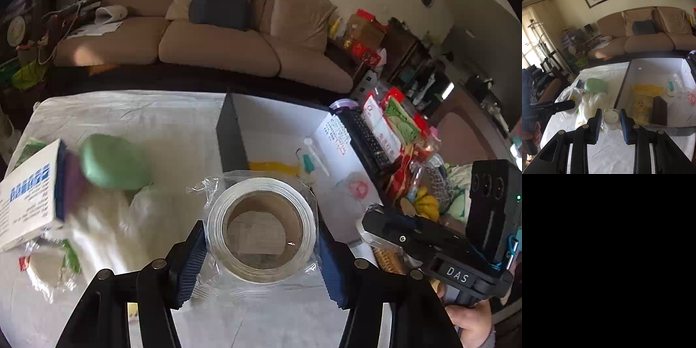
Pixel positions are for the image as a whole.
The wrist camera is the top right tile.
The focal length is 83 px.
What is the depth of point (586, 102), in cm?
38.7
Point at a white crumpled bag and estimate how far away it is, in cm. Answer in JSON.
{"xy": [588, 107], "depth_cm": 37.0}
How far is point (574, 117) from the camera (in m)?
0.416
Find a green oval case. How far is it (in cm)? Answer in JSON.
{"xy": [595, 85], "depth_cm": 43.5}
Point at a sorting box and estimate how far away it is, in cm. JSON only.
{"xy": [659, 64], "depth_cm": 35.4}
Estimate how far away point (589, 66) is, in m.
1.455
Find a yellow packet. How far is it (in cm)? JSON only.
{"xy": [647, 89], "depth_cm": 32.0}
